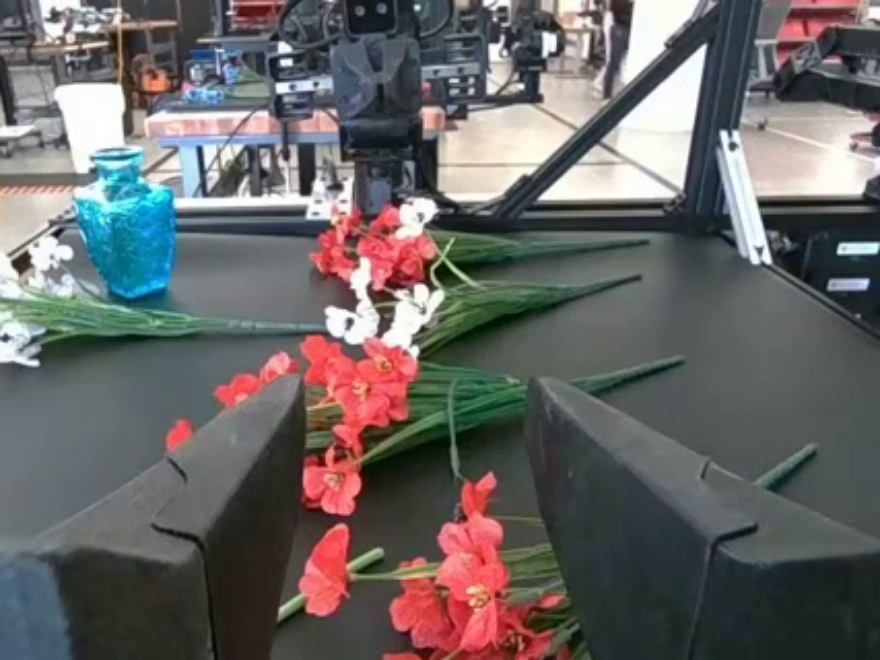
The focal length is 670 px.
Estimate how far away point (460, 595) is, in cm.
23.9
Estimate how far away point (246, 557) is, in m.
0.07
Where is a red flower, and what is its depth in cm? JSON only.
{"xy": [324, 580], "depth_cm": 25.2}
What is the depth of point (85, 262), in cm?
68.2
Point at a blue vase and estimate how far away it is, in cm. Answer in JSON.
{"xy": [126, 207], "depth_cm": 55.9}
